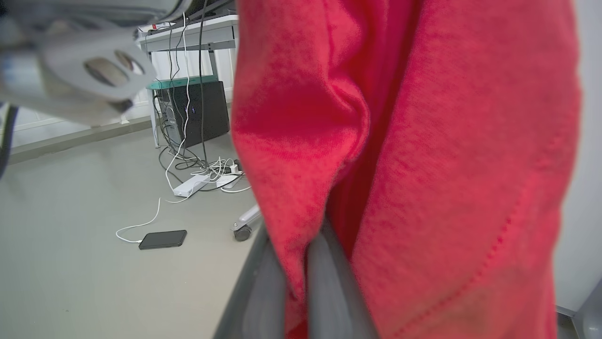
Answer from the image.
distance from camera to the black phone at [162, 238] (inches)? 35.8 in.
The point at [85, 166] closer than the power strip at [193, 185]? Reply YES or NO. NO.
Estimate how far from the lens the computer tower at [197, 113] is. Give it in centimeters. 184.1 cm.
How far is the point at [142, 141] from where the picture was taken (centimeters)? 210.6 cm.
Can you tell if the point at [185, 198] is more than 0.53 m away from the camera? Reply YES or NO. YES.
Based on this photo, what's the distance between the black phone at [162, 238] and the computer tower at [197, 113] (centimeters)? 120.9 cm.
